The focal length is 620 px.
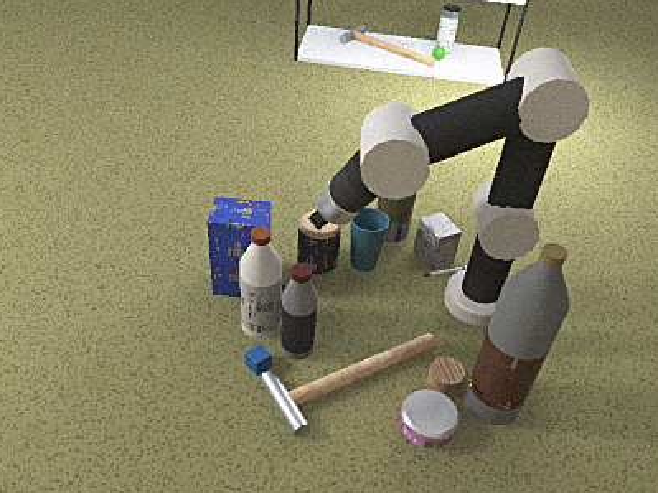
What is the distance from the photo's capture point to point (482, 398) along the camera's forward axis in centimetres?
90.6

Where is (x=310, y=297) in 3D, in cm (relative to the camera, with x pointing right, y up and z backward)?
(-2.7, -7.6, -92.3)

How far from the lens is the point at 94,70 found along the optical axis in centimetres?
172.0

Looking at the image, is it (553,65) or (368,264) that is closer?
(553,65)

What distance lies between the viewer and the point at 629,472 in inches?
34.68

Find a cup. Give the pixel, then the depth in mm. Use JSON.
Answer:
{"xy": [368, 239], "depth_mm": 1112}

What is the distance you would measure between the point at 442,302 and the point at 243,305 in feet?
1.20

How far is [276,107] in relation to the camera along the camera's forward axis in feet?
5.36

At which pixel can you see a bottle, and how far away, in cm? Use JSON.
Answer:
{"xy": [299, 314], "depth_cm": 92.9}

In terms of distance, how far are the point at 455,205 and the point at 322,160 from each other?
12.82 inches

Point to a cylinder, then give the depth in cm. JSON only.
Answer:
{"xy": [446, 376], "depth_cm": 94.5}

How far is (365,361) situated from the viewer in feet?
3.19

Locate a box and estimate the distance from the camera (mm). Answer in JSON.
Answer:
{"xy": [233, 239], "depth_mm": 1014}

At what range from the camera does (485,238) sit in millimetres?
969

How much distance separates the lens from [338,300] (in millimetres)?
1109

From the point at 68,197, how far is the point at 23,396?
1.641 feet

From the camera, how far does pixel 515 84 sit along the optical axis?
840 millimetres

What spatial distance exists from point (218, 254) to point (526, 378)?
20.53 inches

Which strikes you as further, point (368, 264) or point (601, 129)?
point (601, 129)

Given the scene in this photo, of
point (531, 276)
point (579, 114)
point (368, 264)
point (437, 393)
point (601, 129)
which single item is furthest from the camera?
point (601, 129)

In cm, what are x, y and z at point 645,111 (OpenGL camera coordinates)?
(89.4, 38.0, -178.0)
